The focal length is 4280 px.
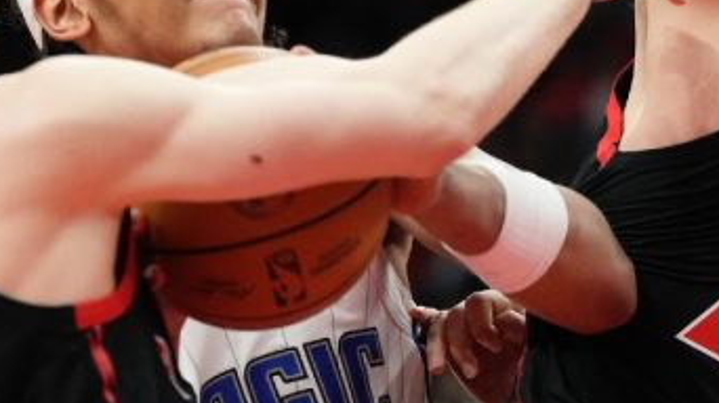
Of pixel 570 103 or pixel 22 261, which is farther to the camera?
pixel 570 103

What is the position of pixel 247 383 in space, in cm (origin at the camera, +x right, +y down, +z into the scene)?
(-23, 37, 866)

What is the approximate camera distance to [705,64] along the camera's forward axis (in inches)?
308

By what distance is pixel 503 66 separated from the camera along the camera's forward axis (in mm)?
6818

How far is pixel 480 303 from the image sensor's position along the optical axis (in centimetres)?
881

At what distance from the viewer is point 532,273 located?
761 cm

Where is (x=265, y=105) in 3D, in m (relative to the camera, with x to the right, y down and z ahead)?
(-0.14, -0.14, 6.43)

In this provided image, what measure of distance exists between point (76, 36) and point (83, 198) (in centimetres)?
241

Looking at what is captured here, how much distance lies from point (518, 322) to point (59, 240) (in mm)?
2577

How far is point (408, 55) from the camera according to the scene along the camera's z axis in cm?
669

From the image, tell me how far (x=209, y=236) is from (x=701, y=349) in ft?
4.42

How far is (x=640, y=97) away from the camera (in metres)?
8.11

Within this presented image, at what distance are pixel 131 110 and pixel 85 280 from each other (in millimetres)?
330

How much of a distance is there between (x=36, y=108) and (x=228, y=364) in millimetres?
2404

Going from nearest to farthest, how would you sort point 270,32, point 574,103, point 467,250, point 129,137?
point 129,137 < point 467,250 < point 270,32 < point 574,103

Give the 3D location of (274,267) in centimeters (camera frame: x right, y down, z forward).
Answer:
(-14, 11, 688)

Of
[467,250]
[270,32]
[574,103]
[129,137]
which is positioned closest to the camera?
[129,137]

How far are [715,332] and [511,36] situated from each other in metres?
1.15

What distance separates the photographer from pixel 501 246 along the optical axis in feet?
24.9

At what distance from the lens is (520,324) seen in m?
8.86

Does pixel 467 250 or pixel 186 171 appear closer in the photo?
pixel 186 171

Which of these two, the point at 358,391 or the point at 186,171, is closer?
the point at 186,171

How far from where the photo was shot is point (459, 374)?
900 cm
